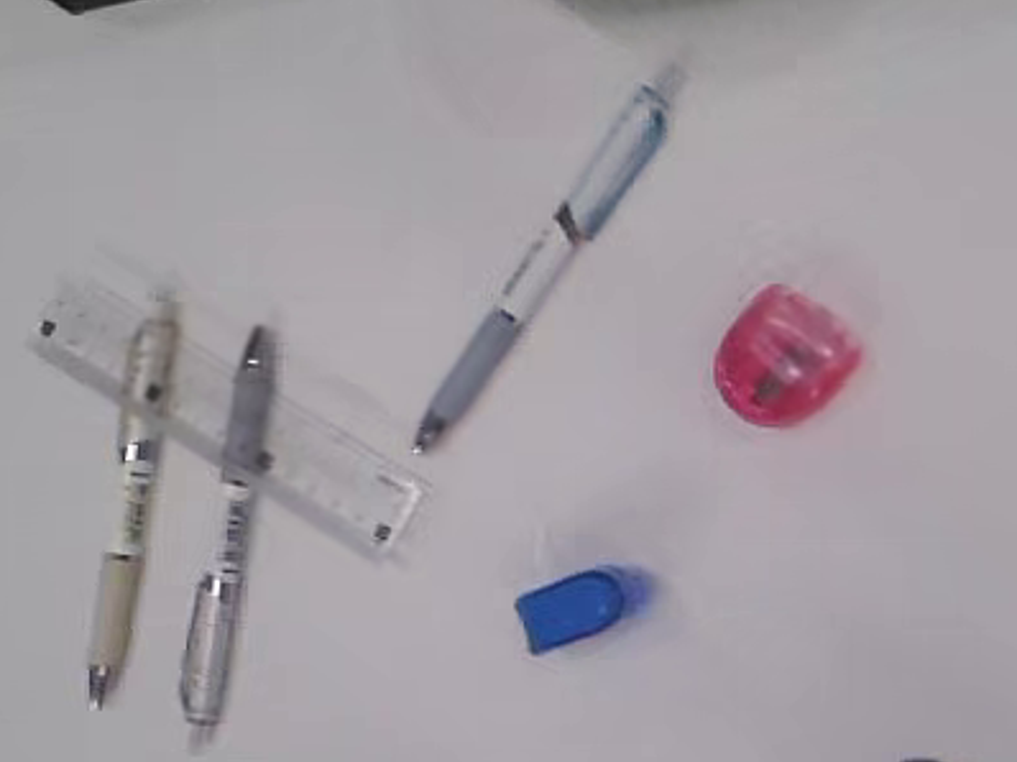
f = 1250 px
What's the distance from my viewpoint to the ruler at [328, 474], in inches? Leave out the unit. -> 17.1
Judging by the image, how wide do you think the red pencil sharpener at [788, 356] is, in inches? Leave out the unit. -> 1.5
